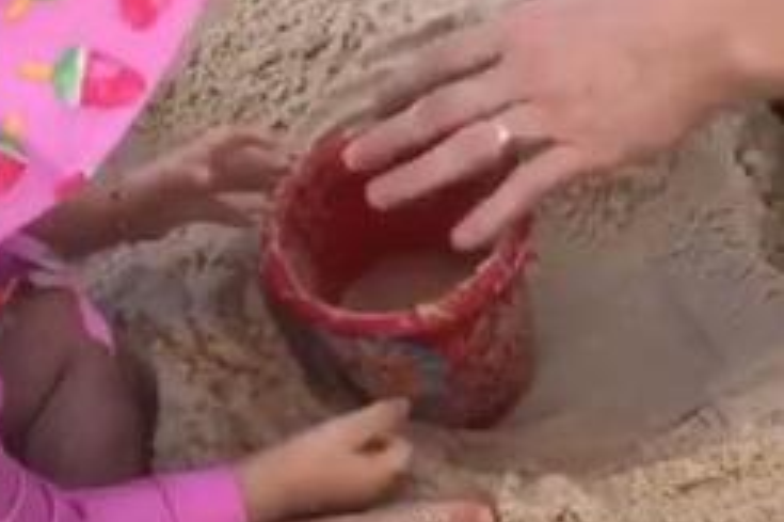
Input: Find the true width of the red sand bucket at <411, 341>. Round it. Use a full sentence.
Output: The span of the red sand bucket at <411, 341> from edge to edge is 14 cm.
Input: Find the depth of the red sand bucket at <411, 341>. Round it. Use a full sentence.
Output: In camera coordinates, the red sand bucket at <411, 341> has a depth of 155 cm.
